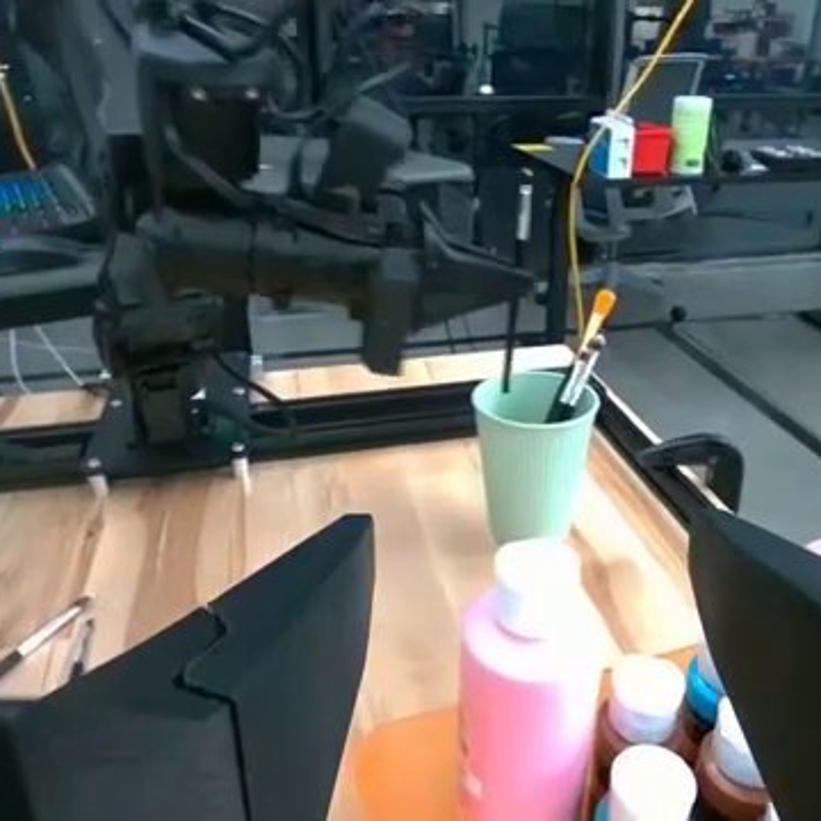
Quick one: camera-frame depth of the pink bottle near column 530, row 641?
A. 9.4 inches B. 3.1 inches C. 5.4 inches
A
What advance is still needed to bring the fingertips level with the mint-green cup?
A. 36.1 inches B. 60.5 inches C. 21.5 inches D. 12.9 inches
D
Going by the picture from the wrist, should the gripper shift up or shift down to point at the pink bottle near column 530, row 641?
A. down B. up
A
